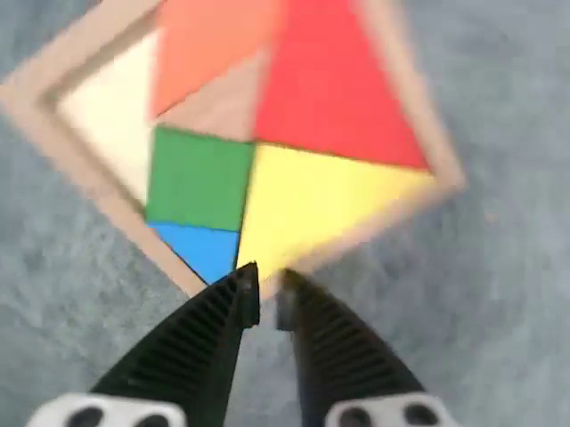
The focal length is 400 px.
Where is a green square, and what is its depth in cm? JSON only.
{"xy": [200, 173], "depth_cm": 14.7}
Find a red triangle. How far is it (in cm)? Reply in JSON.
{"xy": [338, 99], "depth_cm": 14.1}
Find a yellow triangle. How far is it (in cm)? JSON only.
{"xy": [321, 205], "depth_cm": 16.0}
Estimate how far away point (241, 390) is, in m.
0.212
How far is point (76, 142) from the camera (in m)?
0.144
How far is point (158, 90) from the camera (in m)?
0.133
